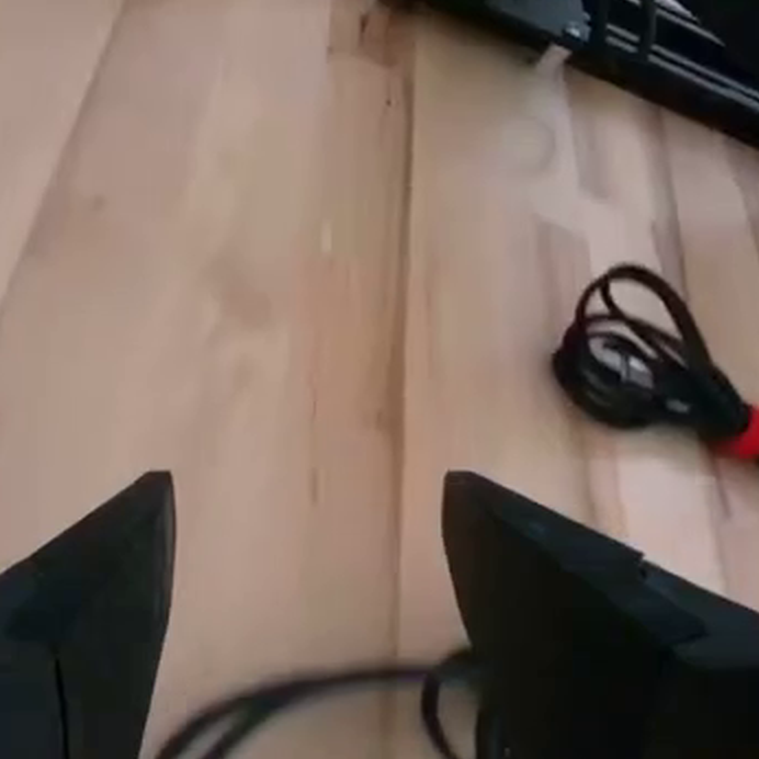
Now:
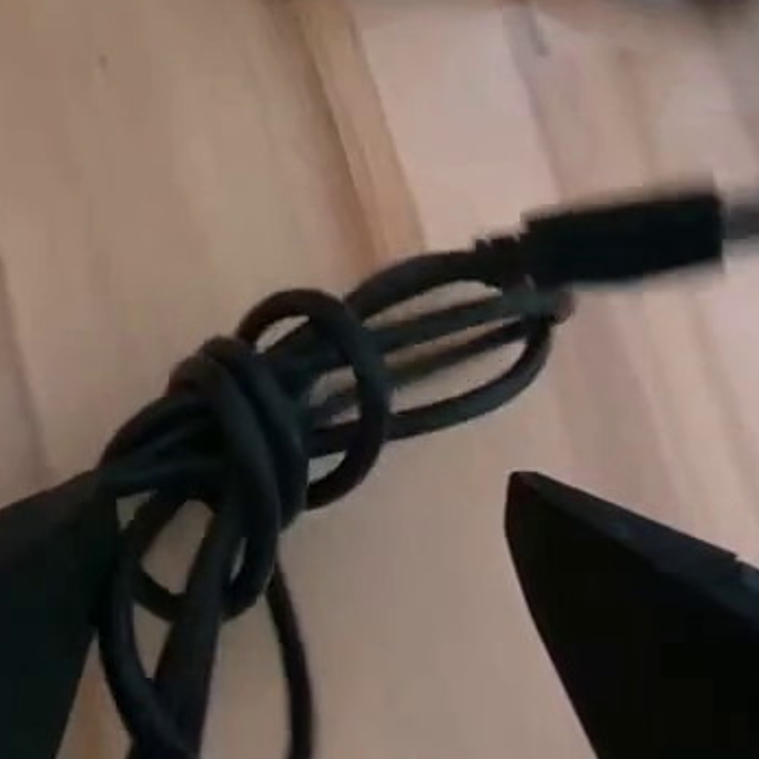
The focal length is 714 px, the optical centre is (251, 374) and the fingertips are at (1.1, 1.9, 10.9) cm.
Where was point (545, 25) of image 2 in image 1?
[731, 497]
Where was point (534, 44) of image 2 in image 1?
[723, 508]
